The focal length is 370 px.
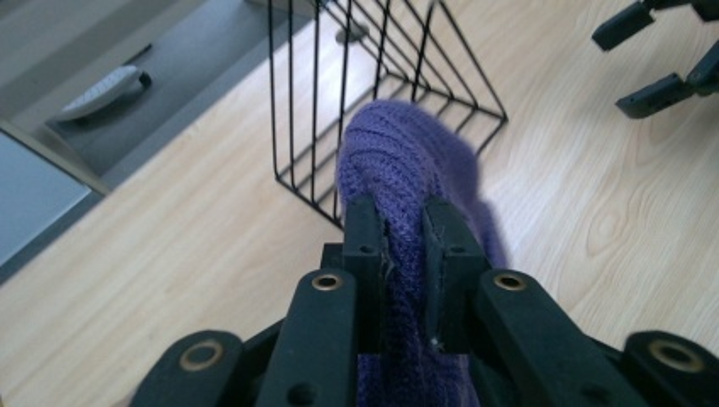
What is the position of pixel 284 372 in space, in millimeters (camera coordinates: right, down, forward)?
(-10, 23, 50)

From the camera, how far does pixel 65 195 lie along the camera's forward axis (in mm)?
1235

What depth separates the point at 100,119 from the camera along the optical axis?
162.0cm

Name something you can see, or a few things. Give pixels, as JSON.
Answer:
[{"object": "purple knit", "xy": [407, 170]}]

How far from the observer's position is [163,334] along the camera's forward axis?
0.333 metres

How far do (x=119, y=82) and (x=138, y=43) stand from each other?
468 millimetres

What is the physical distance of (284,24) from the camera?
5.485ft

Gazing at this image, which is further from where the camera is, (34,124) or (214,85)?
(214,85)

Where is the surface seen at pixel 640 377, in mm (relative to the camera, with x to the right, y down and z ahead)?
(41, 25, 53)

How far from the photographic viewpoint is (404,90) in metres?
0.424

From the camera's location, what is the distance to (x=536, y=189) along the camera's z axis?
1.056 ft

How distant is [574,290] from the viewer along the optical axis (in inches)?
10.70

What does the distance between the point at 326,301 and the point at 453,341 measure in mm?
35

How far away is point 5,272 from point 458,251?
166.5 centimetres

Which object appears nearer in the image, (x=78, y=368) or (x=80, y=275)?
(x=78, y=368)

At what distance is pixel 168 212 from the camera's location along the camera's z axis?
16.28 inches

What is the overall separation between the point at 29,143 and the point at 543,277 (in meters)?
1.419

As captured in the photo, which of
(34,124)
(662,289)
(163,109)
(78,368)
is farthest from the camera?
(163,109)
